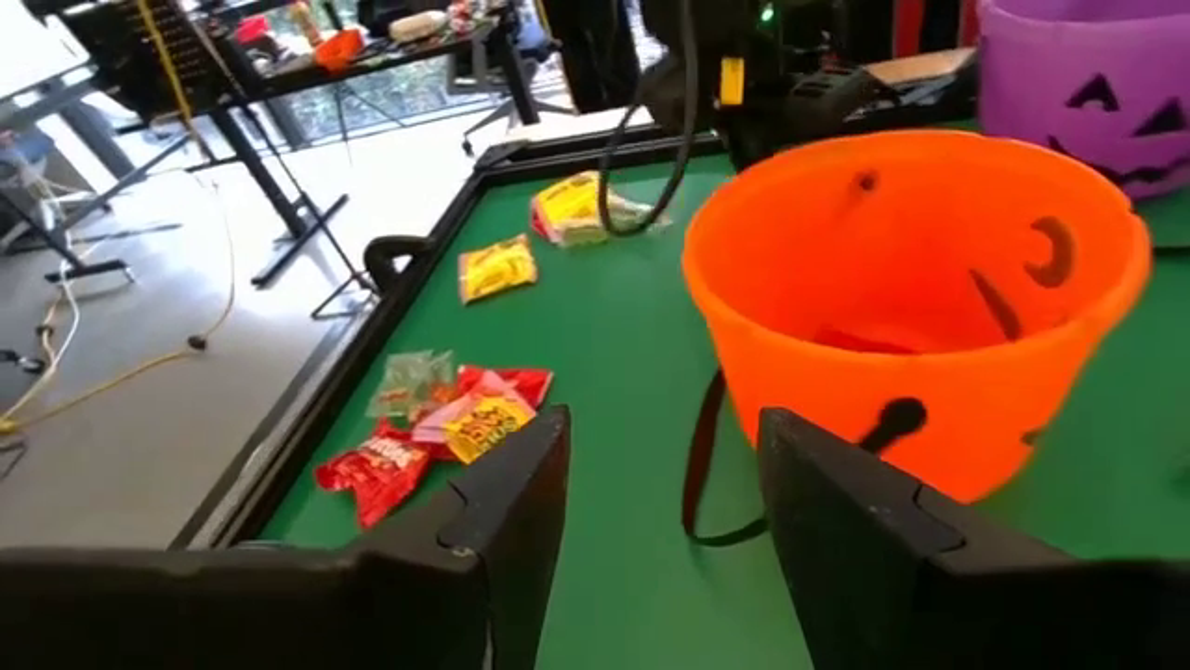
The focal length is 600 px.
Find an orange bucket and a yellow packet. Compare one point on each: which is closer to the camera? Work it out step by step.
Orange bucket: pixel (915, 261), depth ≈ 35.0 cm
Yellow packet: pixel (497, 268), depth ≈ 56.3 cm
Depths: 35.0 < 56.3
Closer to the camera: orange bucket
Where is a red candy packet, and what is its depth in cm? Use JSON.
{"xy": [378, 471], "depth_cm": 40.2}
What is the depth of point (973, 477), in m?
0.267
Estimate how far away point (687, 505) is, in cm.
34.1
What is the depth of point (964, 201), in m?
0.314
